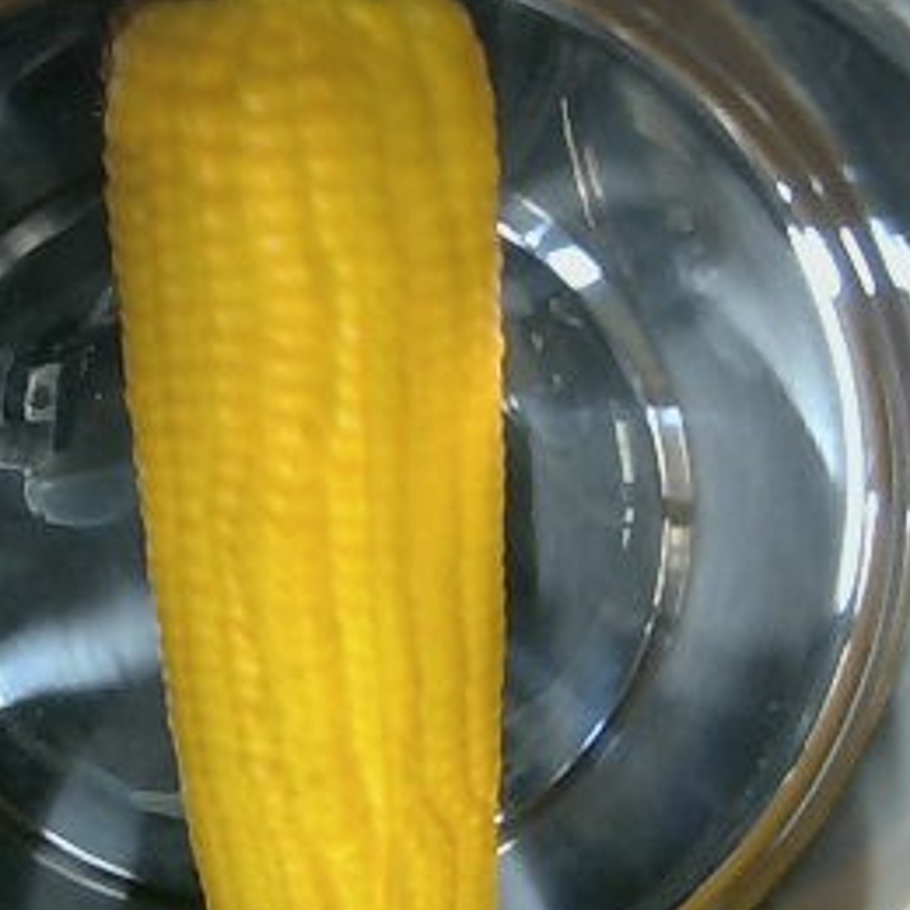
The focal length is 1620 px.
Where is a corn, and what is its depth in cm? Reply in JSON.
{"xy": [295, 113], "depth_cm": 18.6}
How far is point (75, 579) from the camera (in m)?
0.269
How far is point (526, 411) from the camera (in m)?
0.269
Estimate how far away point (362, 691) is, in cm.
20.6
